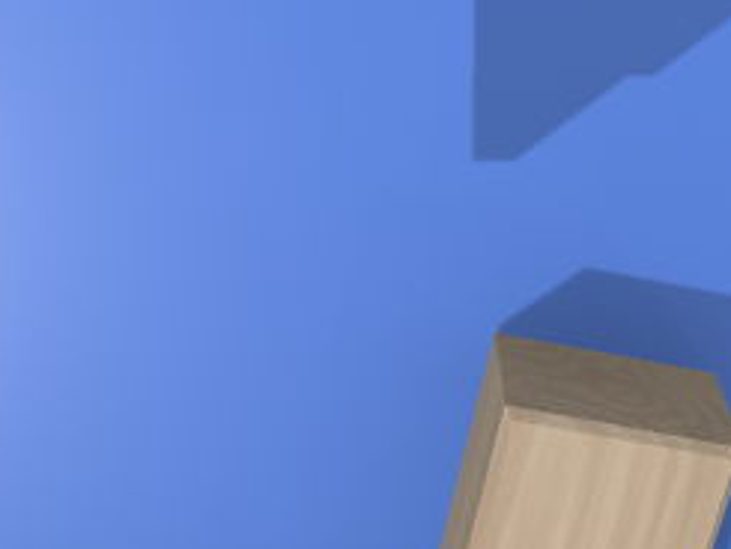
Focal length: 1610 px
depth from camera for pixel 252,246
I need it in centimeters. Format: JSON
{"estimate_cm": 20.0}
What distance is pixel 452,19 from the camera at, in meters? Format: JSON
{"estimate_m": 0.188}
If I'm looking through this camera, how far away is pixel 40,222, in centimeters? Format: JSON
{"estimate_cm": 19.9}
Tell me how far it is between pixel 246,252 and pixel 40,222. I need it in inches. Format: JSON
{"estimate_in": 1.0}
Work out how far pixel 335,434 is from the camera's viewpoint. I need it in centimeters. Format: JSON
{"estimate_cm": 21.0}
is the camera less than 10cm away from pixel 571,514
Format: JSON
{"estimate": false}
